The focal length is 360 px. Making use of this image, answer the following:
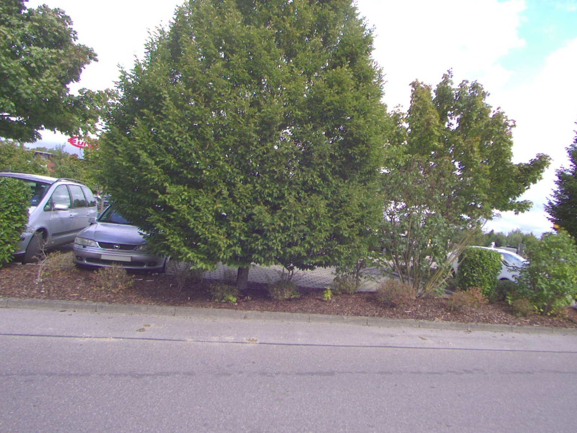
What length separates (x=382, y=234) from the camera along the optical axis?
670cm

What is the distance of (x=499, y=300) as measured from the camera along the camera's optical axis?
27.8 feet

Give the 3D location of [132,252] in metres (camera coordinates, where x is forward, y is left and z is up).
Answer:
(6.68, 2.85, -0.64)

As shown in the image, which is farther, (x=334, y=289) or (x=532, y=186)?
(x=532, y=186)

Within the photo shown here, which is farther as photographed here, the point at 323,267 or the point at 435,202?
the point at 435,202

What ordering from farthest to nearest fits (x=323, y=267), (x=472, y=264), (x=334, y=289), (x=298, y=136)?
(x=472, y=264), (x=334, y=289), (x=323, y=267), (x=298, y=136)

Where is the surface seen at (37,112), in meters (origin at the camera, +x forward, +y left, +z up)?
(9.51, 6.38, 2.55)

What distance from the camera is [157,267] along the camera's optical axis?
6991 millimetres

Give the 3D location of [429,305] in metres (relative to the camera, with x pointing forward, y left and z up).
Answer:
(6.75, -2.75, -1.66)

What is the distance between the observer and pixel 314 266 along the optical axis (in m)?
6.47

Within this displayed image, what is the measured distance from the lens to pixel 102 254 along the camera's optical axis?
6.55 metres

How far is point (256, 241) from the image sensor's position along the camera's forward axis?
16.5 feet

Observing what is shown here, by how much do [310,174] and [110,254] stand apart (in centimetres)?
401

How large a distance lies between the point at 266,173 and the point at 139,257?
3.26 m

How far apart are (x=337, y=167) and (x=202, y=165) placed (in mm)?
1968

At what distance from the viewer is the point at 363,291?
7.77 meters

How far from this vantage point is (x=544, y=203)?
9829 mm

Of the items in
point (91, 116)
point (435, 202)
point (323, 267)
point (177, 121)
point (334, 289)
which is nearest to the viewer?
point (177, 121)

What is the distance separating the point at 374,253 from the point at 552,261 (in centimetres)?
408

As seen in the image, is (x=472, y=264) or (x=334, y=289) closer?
(x=334, y=289)

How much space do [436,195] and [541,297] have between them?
12.3 ft

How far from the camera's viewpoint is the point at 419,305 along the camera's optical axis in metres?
6.66

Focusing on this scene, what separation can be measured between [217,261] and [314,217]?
1500mm
